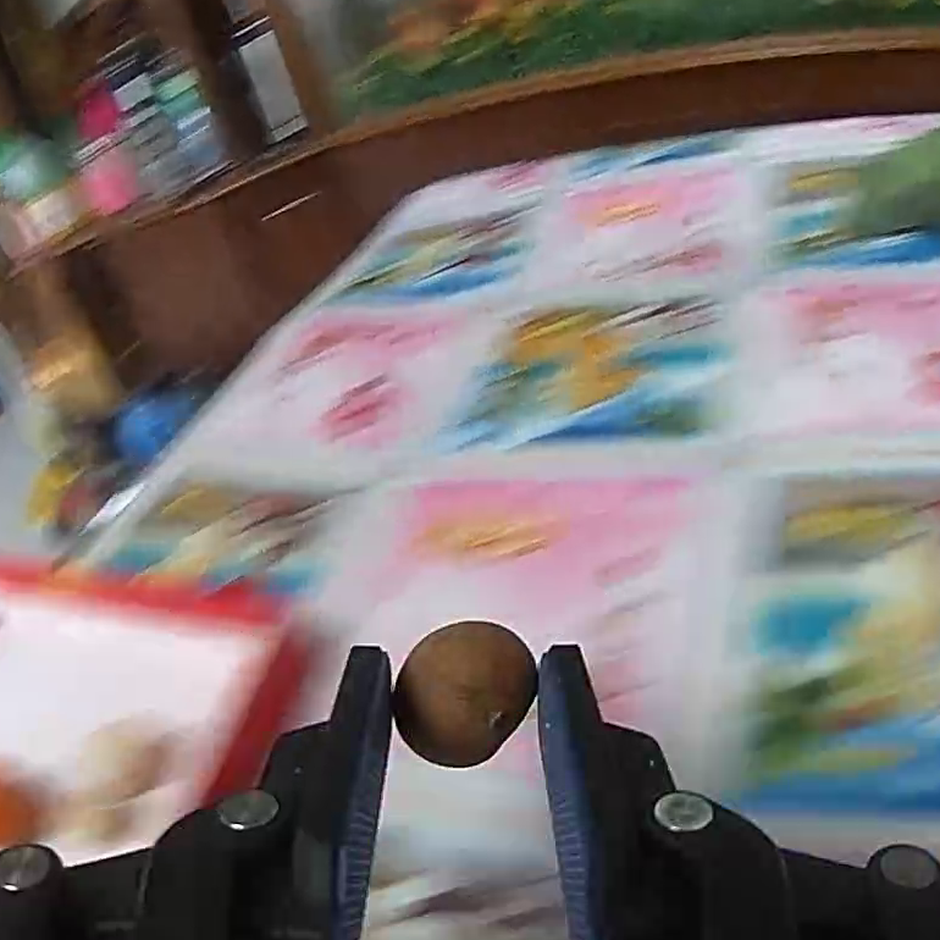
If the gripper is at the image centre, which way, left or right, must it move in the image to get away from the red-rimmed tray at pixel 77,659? right
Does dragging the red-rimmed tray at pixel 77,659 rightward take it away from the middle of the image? no
